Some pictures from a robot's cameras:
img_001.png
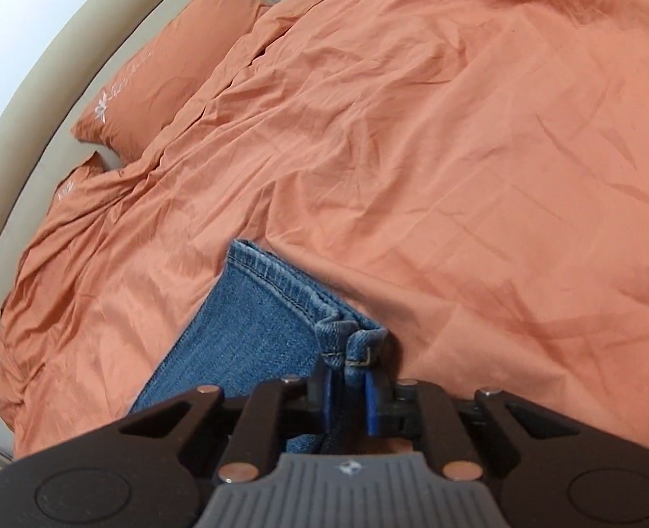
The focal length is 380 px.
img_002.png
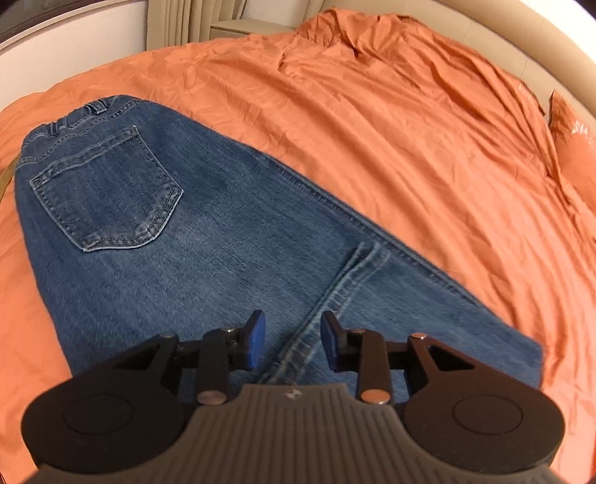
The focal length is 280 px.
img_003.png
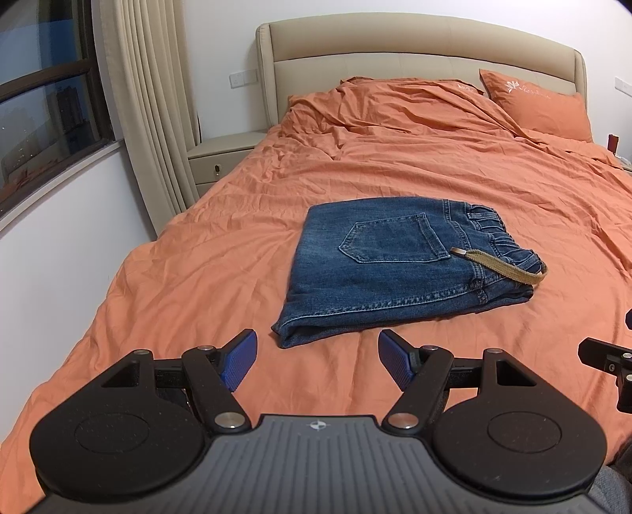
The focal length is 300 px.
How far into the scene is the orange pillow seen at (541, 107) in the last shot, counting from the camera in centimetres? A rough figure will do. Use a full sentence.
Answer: The orange pillow seen at (541, 107) in the last shot is at a depth of 89cm.
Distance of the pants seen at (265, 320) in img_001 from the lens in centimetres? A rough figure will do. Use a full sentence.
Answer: The pants seen at (265, 320) in img_001 lies at roughly 17cm from the camera.
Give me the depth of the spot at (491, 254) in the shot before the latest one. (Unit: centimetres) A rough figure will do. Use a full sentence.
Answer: The estimated depth of the spot at (491, 254) in the shot before the latest one from the camera is 27cm.
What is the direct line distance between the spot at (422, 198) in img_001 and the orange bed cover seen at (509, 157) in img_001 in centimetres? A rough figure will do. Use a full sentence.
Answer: A string stretched from the spot at (422, 198) in img_001 to the orange bed cover seen at (509, 157) in img_001 would measure 4cm.
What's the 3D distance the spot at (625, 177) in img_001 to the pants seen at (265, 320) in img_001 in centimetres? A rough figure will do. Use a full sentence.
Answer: In the real scene, the spot at (625, 177) in img_001 and the pants seen at (265, 320) in img_001 are separated by 16cm, point to point.
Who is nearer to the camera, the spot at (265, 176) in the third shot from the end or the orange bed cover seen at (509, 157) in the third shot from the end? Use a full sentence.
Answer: Looking at the spot at (265, 176) in the third shot from the end and the orange bed cover seen at (509, 157) in the third shot from the end, the camera sits closer to the orange bed cover seen at (509, 157) in the third shot from the end.
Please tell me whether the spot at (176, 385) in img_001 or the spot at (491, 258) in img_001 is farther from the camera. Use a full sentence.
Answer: Of the two, the spot at (176, 385) in img_001 and the spot at (491, 258) in img_001, the farther is the spot at (176, 385) in img_001.
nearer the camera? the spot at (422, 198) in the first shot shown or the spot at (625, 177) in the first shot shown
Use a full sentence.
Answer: Between the spot at (625, 177) in the first shot shown and the spot at (422, 198) in the first shot shown, the nearer to the camera turns out to be the spot at (625, 177) in the first shot shown.
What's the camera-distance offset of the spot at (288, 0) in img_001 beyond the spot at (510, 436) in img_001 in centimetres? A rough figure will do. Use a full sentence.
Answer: Relative to the spot at (510, 436) in img_001, the spot at (288, 0) in img_001 is further back by 69cm.
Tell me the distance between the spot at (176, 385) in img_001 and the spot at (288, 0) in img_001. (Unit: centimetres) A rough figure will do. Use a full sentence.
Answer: The Euclidean distance from the spot at (176, 385) in img_001 to the spot at (288, 0) in img_001 measures 90cm.
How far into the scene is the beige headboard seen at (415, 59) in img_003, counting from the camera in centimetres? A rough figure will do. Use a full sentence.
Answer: The beige headboard seen at (415, 59) in img_003 lies at roughly 109cm from the camera.
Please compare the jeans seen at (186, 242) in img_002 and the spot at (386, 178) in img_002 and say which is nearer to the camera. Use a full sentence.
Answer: Looking at the jeans seen at (186, 242) in img_002 and the spot at (386, 178) in img_002, the camera sits closer to the jeans seen at (186, 242) in img_002.
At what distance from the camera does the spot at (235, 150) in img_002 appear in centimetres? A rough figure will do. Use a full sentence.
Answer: Along the camera's viewing axis, the spot at (235, 150) in img_002 is 26cm out.
